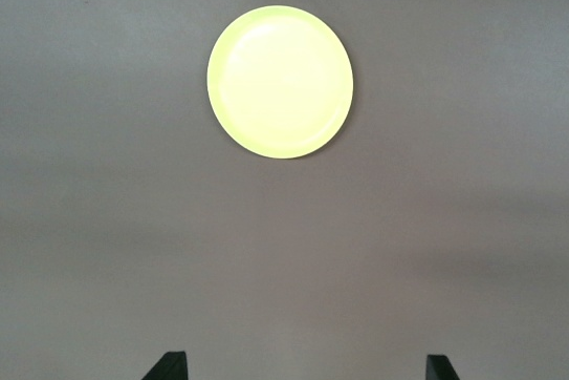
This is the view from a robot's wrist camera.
| the yellow plate seen at (281, 81) camera distance | 52 centimetres |
| width of the yellow plate seen at (281, 81) in scene | 19 centimetres |
